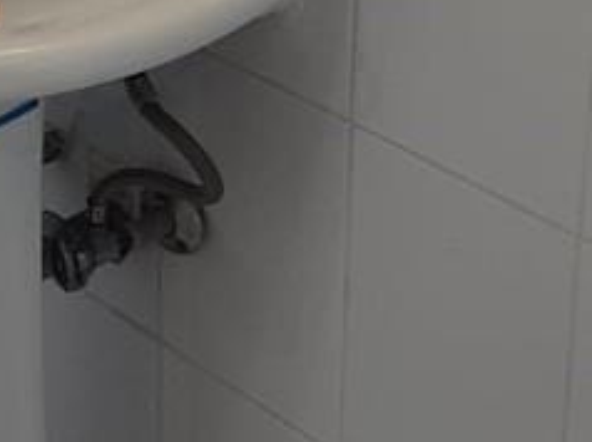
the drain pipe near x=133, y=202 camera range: 98.5 inches
